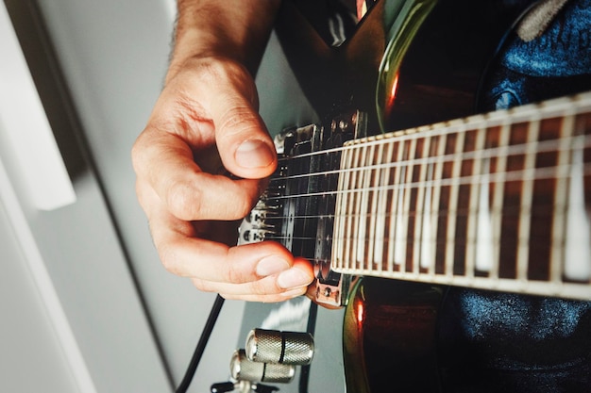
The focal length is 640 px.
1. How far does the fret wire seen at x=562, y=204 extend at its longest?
about 5.2 cm
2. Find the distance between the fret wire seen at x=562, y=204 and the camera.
about 19.9 cm
